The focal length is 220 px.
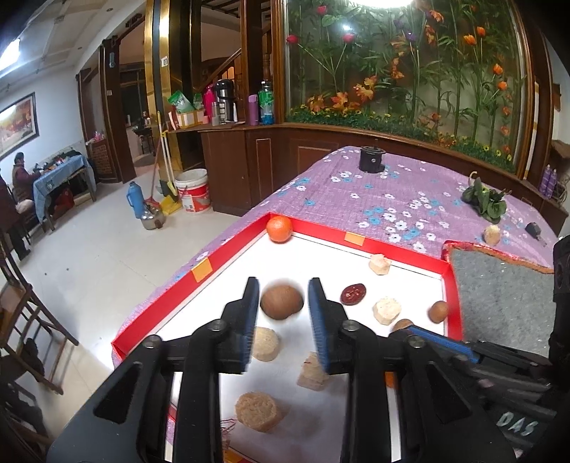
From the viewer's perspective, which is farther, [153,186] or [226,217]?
[153,186]

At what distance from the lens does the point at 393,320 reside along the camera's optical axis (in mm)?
175

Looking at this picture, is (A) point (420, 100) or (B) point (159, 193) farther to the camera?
(B) point (159, 193)

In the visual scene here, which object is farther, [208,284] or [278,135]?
[278,135]

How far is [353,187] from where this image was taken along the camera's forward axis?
447 mm

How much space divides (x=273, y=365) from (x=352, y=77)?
58.89 inches

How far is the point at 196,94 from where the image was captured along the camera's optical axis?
1.639 metres

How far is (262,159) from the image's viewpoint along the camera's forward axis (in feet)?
4.975

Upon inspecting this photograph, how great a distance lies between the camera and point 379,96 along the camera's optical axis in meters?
1.086

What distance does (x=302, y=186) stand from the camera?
425 mm

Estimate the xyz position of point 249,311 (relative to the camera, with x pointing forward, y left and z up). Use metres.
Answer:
(0.090, 0.014, -0.034)

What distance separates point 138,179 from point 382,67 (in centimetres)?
350.6

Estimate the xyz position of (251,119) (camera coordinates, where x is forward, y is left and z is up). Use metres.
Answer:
(1.387, 0.216, 0.798)

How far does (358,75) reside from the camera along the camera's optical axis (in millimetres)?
1055

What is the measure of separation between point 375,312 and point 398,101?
1411 mm

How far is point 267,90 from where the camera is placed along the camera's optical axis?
4.121 ft

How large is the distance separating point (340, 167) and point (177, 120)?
169.4 cm

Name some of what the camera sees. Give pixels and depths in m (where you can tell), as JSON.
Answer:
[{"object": "black cylinder", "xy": [372, 160], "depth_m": 0.510}, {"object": "pale chunk", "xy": [492, 235]}, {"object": "red-rimmed white tray", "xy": [391, 249], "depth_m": 0.247}, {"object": "orange", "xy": [279, 229], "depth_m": 0.279}, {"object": "red fringe", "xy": [454, 244], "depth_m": 0.264}, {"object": "blurred round brown fruit", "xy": [281, 302], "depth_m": 0.112}]
